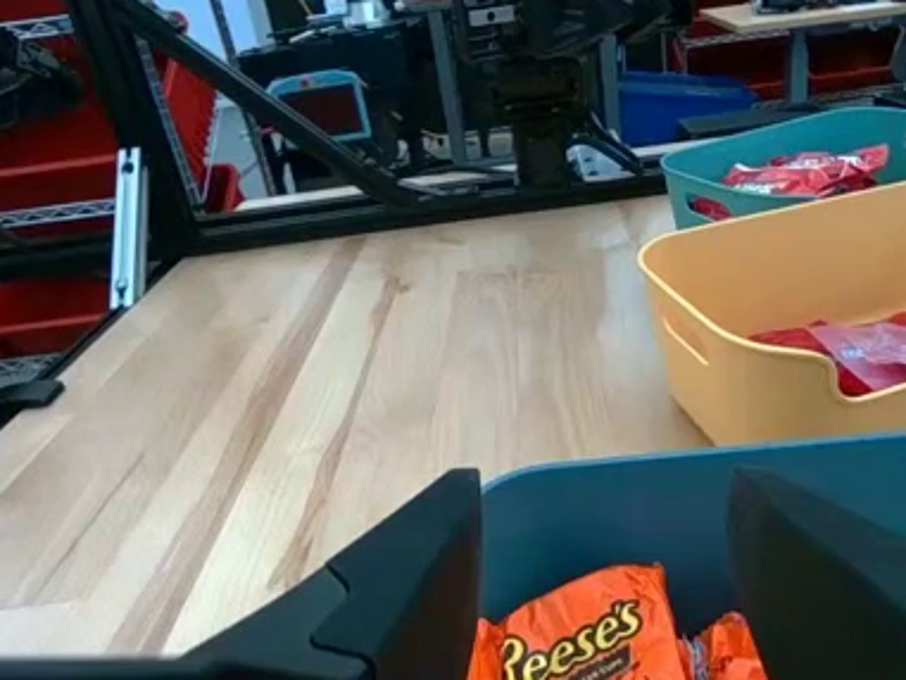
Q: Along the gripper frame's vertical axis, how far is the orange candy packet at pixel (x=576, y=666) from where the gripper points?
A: Down 96 mm.
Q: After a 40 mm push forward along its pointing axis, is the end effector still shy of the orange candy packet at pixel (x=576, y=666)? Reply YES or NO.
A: YES.
